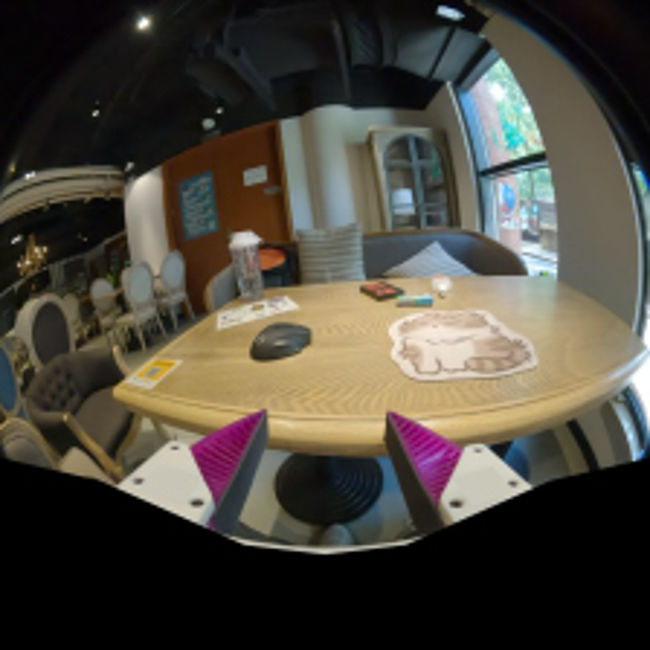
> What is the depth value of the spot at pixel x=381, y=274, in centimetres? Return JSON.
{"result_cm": 166.7}
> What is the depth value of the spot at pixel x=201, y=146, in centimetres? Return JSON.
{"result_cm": 260.7}
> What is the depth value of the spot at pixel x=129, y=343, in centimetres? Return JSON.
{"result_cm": 267.2}
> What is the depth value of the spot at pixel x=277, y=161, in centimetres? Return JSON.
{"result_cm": 272.4}
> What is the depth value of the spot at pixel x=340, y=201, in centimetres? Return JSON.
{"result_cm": 269.1}
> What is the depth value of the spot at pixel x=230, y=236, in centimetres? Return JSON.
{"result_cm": 317.4}
